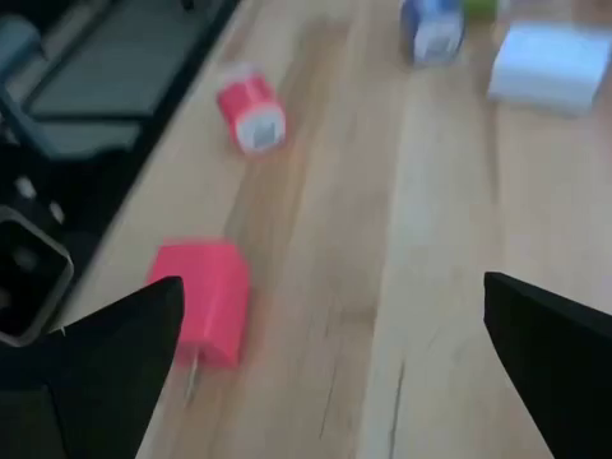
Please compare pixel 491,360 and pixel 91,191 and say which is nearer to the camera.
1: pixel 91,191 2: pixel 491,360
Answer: 2
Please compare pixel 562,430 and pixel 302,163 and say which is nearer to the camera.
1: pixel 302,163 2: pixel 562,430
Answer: 2
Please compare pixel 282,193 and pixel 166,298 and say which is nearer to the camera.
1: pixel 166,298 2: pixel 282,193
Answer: 1
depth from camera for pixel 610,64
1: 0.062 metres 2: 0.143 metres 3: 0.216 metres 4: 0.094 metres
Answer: 3
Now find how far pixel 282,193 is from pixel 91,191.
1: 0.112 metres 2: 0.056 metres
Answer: 1
